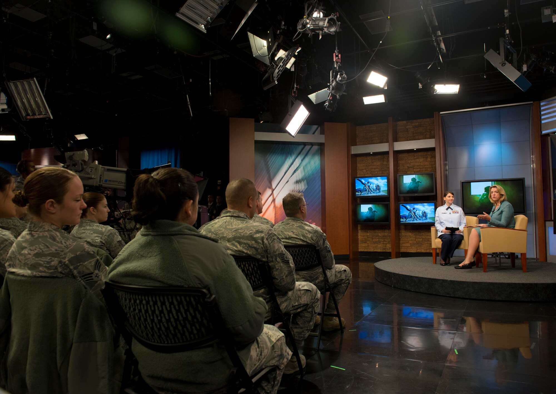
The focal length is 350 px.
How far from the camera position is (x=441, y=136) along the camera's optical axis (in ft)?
27.0

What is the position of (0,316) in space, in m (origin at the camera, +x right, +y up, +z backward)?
(-1.05, -0.45, -1.35)

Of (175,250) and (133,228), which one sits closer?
(175,250)

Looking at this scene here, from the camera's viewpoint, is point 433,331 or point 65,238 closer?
point 65,238

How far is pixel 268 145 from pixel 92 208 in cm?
623

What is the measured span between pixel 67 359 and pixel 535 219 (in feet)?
28.8

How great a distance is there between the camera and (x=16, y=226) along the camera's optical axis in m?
2.42

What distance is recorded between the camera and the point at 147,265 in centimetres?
114

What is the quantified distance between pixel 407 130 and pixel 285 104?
3660 millimetres

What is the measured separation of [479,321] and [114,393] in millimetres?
3371

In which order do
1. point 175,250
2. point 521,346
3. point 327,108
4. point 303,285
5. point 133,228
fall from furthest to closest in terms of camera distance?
1. point 327,108
2. point 133,228
3. point 521,346
4. point 303,285
5. point 175,250

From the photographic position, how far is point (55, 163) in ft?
37.1

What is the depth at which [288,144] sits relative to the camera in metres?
8.80

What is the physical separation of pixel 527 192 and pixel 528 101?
195 cm

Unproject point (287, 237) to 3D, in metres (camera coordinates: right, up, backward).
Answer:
(0.07, -0.31, -2.72)

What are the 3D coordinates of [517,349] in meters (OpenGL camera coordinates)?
(1.82, -1.16, -2.68)

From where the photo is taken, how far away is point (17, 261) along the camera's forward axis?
4.20 ft

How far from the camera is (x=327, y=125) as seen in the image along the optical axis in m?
8.65

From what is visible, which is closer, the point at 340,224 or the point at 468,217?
the point at 468,217

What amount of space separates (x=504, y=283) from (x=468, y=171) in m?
4.76

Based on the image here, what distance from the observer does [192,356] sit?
1.15 m

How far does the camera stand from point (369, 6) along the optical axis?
5512 millimetres

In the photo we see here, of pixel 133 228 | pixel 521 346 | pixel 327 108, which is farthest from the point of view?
pixel 327 108
